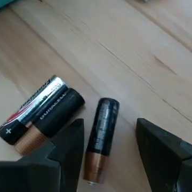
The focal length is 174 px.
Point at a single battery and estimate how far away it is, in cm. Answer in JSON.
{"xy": [99, 139], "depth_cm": 10.0}
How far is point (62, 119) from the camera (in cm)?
10.5
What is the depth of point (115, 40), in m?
0.135
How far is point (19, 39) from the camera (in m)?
0.137
